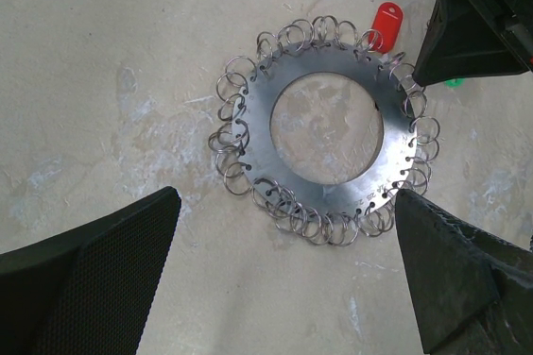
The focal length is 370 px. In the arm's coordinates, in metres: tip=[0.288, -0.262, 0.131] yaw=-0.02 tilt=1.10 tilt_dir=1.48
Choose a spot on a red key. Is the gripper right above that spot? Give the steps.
Red key: at (389, 15)
Where the gripper would land: (270, 214)
Offset right in the image ≈ 0.095 m
Offset up in the image ≈ 0.162 m
Image right, in the arm's axes = (cos(yaw), sin(yaw)) = (cos(-0.02), sin(-0.02)) = (1.000, -0.020)
Image up, in the arm's axes = (-sin(yaw), cos(yaw)) = (0.020, 1.000)
Move = offset right * image right + offset up * image up = 0.095 * (1.000, -0.020) + 0.162 * (0.020, 1.000) = (0.098, 0.160) m
New position = tip + move = (0.288, -0.262) + (0.098, 0.160) = (0.386, -0.102) m
Length of the move = sqrt(0.098^2 + 0.160^2) = 0.188 m
Lined up (within 0.02 m)? 0.188 >= 0.02, so no
